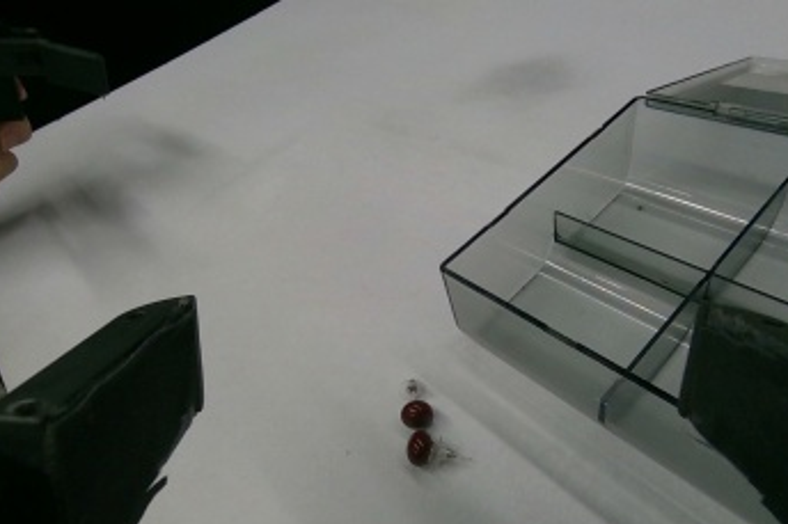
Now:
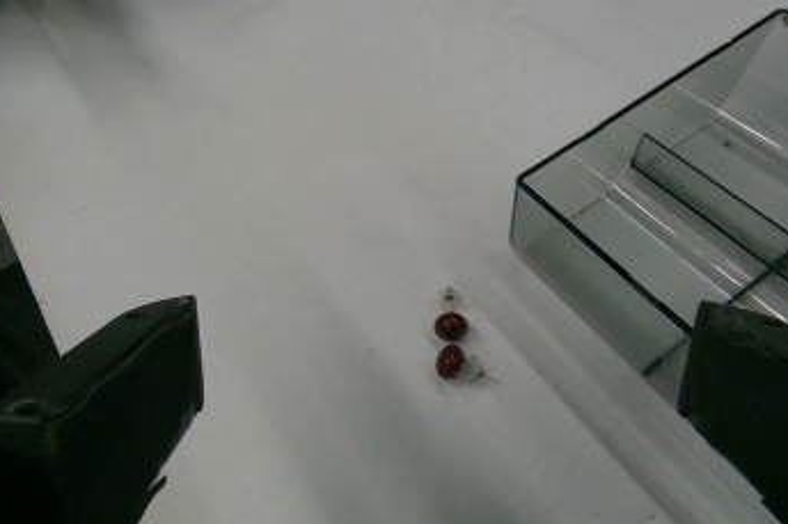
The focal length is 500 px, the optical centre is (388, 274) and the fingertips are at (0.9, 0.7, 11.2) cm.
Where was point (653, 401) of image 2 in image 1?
[623, 449]
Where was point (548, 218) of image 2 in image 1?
[481, 299]
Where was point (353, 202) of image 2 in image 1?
[319, 320]
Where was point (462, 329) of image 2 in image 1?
[428, 415]
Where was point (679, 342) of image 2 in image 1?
[615, 382]
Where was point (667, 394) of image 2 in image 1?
[631, 440]
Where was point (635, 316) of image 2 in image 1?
[586, 372]
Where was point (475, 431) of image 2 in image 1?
[454, 513]
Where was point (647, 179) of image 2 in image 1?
[576, 251]
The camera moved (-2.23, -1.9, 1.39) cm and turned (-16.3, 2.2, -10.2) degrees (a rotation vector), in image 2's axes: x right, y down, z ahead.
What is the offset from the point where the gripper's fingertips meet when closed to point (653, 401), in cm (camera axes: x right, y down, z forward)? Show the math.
In image 1: (623, 449)
Lens distortion: small
Corrected for the turn = (623, 449) rotated by (16.3, -2.2, 10.2) degrees = (566, 333)
Shift in x = 566 - 653 = -87 px
Pixels from centre = 566 - 388 = 178 px
Depth = (focal length × move right - pixels from centre × move ahead) / shift = (500 × (-2.23) - 178 × 1.39) / (-87) = (-1115 - 247.42) / (-87) = -1362.42 / (-87) = 15.7 cm
Right of the camera = (x - centre x) × depth / focal length = (653 - 388) × 15.7 / 500 = 8.3 cm
Down from the camera = (y - centre y) × depth / focal length = (401 - 274) × 15.7 / 500 = 4.0 cm
Offset = (right, down, depth) - fingertips = (8.3, 4.0, 15.7) - (0.9, 0.7, 11.2) = (7.4, 3.3, 4.5) cm
Between the fingers? no
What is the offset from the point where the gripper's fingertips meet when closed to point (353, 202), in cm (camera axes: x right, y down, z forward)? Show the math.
In image 1: (319, 320)
Lens distortion: small
Corrected for the turn = (319, 320) rotated by (16.3, -2.2, 10.2) degrees = (304, 162)
Shift in x = 304 - 353 = -49 px
Pixels from centre = 304 - 388 = -84 px
Depth = (focal length × move right - pixels from centre × move ahead) / shift = (500 × (-2.23) - (-84) × 1.39) / (-49) = (-1115 - (-116.76)) / (-49) = -998.24 / (-49) = 20.4 cm
Right of the camera = (x - centre x) × depth / focal length = (353 - 388) × 20.4 / 500 = -1.4 cm
Down from the camera = (y - centre y) × depth / focal length = (202 - 274) × 20.4 / 500 = -2.9 cm
Offset = (right, down, depth) - fingertips = (-1.4, -2.9, 20.4) - (0.9, 0.7, 11.2) = (-2.3, -3.6, 9.2) cm
Between the fingers? no
